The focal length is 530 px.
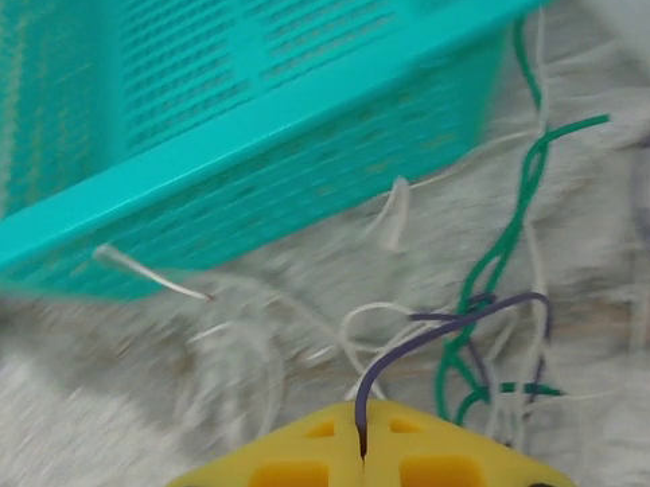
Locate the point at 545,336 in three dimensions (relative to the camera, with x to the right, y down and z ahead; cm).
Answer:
(8.0, 3.4, 18.6)

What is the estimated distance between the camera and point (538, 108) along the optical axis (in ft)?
0.747

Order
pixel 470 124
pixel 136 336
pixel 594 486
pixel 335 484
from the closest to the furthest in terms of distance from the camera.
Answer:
pixel 335 484 < pixel 594 486 < pixel 470 124 < pixel 136 336

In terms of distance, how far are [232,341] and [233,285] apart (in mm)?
26

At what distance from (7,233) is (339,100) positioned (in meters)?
0.102

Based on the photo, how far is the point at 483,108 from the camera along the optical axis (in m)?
0.196

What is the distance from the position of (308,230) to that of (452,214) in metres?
0.067

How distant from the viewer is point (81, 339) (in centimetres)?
26.7

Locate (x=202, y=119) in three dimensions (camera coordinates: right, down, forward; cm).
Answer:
(-7.0, -7.1, 30.2)

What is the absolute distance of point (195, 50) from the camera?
13.12 inches

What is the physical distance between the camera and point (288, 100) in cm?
13.5

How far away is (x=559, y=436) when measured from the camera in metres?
0.171

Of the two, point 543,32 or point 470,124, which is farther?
point 543,32

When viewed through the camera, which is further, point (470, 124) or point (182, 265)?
point (182, 265)

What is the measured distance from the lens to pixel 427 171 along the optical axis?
0.741 ft

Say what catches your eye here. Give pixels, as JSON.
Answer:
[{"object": "green cable", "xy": [506, 241]}]

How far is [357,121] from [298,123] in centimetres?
3.8

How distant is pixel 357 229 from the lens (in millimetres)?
235
